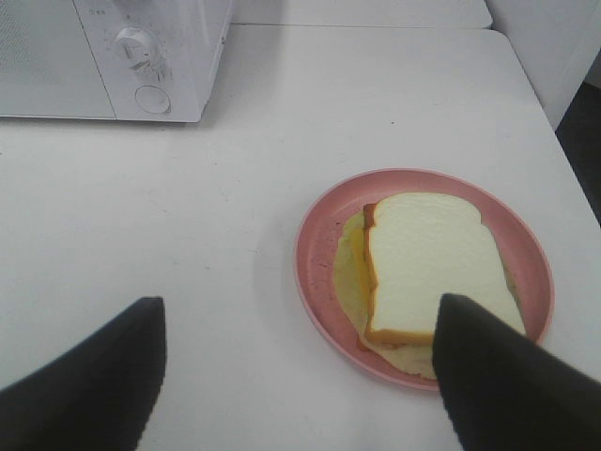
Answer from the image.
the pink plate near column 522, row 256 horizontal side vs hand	Right.
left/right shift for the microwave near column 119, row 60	Left: 6.4 inches.
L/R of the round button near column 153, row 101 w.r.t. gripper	Left.
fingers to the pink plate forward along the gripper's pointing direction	10.2 inches.
